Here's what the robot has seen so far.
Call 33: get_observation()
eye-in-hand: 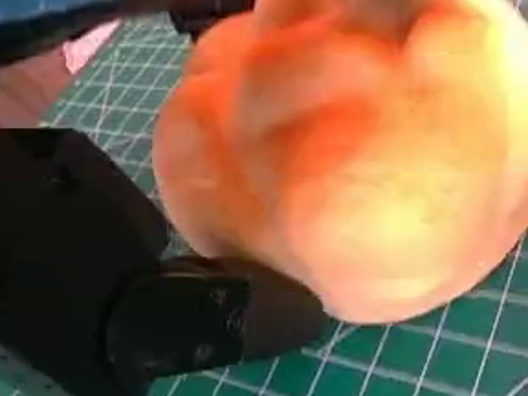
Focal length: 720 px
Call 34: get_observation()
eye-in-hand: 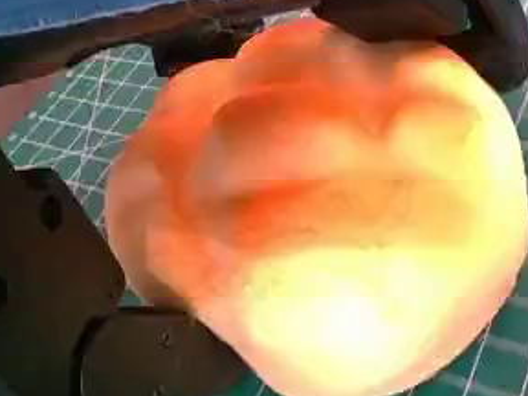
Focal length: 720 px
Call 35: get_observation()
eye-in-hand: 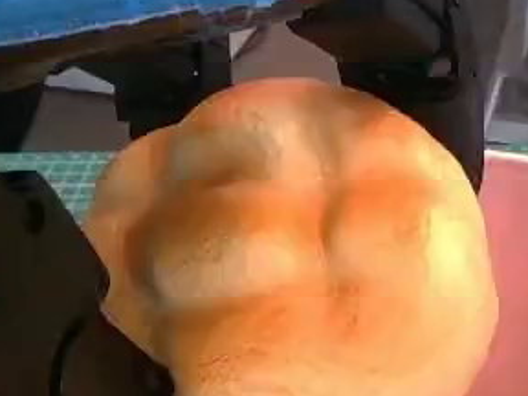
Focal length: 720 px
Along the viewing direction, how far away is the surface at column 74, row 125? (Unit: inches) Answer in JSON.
{"value_in": 68.7}

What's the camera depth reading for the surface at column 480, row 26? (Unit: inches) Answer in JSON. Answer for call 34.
{"value_in": 4.8}

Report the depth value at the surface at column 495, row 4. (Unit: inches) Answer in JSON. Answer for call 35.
{"value_in": 52.2}

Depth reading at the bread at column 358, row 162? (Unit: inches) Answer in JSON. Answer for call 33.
{"value_in": 4.5}

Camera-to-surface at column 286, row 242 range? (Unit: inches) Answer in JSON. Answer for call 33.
{"value_in": 4.7}

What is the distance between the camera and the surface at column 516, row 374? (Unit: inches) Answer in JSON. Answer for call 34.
{"value_in": 5.1}

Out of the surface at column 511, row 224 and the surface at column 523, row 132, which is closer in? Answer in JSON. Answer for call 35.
{"value": "surface at column 511, row 224"}

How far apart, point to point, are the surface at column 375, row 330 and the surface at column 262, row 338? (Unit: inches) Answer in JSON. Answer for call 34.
{"value_in": 0.7}

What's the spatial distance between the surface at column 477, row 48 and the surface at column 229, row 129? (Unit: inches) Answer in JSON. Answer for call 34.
{"value_in": 1.9}

